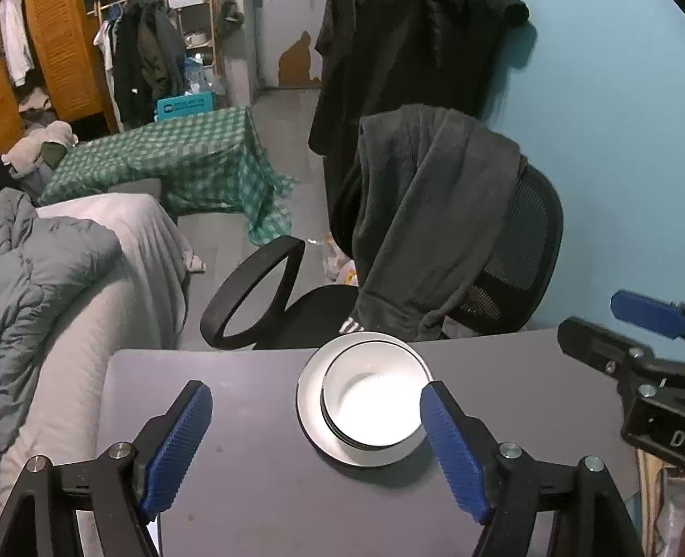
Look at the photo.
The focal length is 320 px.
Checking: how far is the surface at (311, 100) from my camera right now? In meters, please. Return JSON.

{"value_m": 2.184}

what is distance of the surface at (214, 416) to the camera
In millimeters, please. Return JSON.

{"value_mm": 341}

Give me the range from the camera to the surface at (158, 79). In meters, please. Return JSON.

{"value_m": 1.235}

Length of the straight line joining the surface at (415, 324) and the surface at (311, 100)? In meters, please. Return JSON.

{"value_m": 2.144}

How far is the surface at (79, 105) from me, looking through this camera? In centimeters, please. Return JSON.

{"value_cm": 119.1}

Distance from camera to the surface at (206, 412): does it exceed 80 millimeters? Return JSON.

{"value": true}

